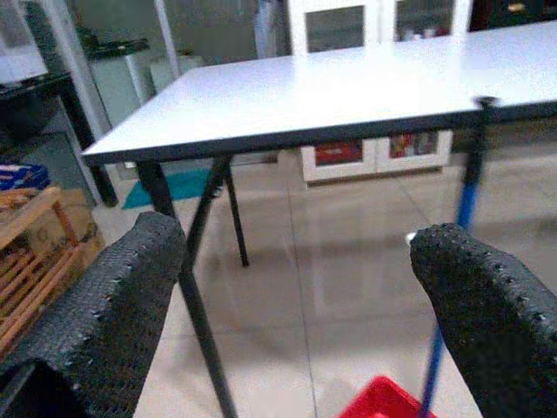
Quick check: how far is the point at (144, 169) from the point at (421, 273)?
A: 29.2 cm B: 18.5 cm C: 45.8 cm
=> C: 45.8 cm
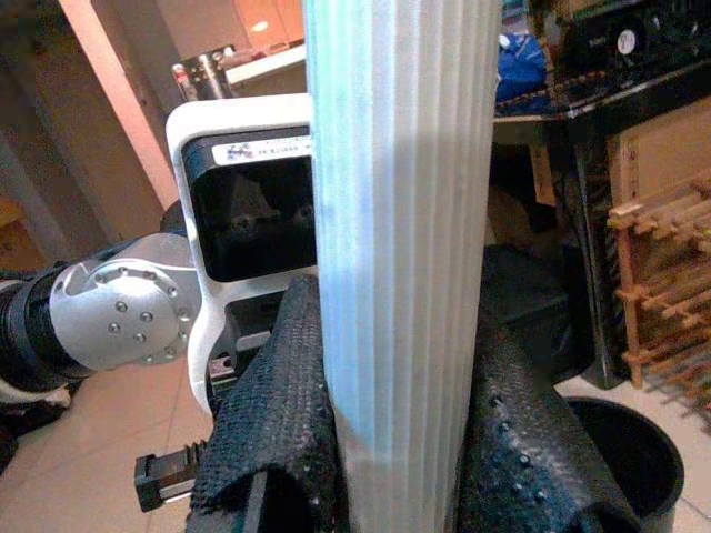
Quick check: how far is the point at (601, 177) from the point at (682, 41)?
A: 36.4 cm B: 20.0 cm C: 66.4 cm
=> A: 36.4 cm
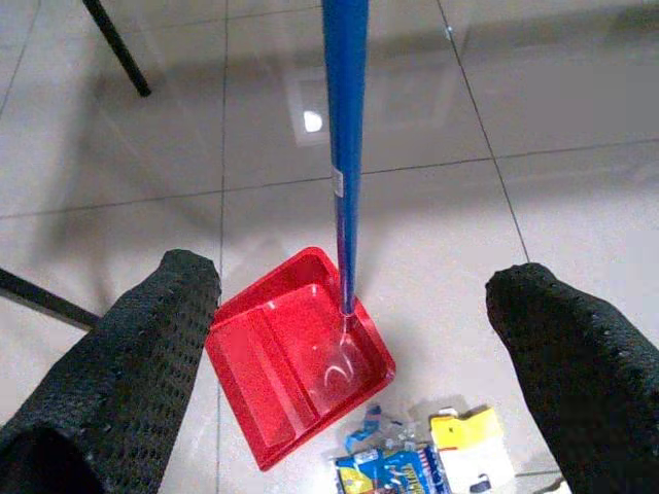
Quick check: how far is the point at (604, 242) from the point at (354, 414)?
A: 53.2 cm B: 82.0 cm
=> A: 53.2 cm
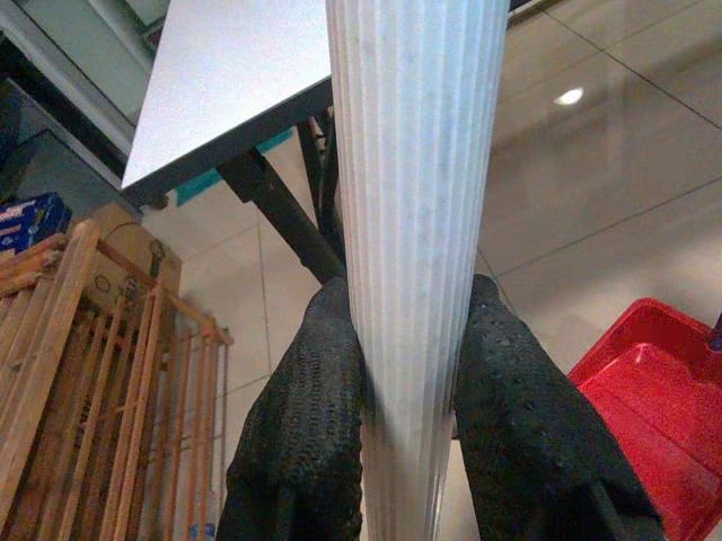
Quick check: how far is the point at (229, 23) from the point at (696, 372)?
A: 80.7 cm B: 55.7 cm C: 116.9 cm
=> A: 80.7 cm
